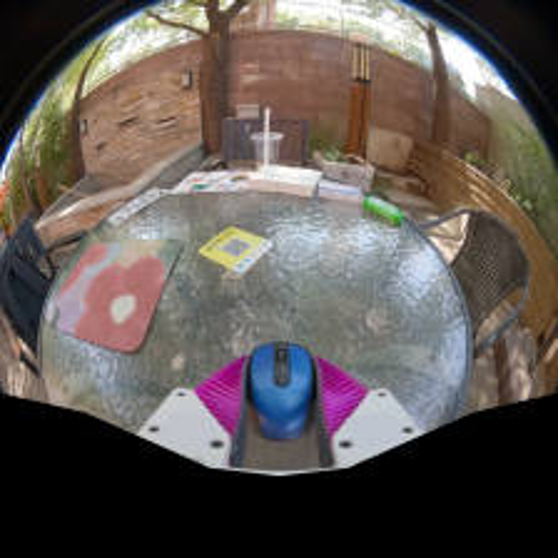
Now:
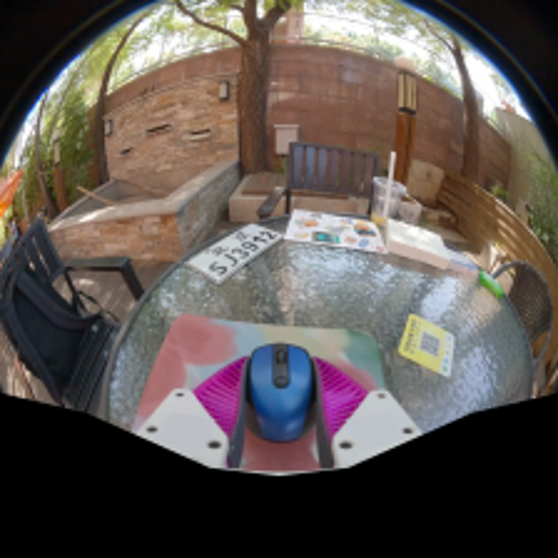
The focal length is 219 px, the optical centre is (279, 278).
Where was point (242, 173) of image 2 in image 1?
[207, 153]
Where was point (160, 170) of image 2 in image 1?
[131, 159]
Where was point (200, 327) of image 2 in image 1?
[96, 250]
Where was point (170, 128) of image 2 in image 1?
[138, 120]
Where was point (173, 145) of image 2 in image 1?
[142, 135]
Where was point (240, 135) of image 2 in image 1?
[203, 119]
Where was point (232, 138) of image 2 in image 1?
[196, 122]
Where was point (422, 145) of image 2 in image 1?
[388, 116]
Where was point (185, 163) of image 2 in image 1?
[153, 150]
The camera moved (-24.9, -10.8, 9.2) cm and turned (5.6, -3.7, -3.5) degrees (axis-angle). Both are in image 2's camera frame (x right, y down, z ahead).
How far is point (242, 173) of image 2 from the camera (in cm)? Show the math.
Match in image 1: (207, 153)
Lens distortion: too large to triangulate
Depth by eye ~ 279.0 cm
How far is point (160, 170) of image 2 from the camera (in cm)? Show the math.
Match in image 1: (131, 159)
Lens distortion: too large to triangulate
Depth by eye ~ 273.6 cm
